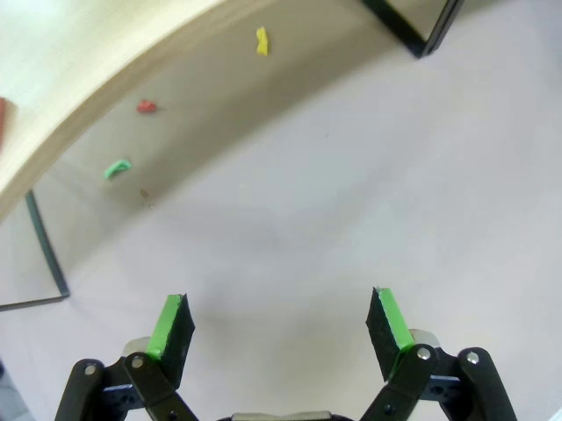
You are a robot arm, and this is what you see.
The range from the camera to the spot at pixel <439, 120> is twenty-four centimetres.
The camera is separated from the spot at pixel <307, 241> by twenty-four centimetres.
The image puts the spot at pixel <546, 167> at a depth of twenty-three centimetres.
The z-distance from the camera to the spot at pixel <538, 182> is twenty-three centimetres.
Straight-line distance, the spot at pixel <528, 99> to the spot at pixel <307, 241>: twenty-seven centimetres.
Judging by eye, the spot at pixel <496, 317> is twenty-two centimetres from the camera.
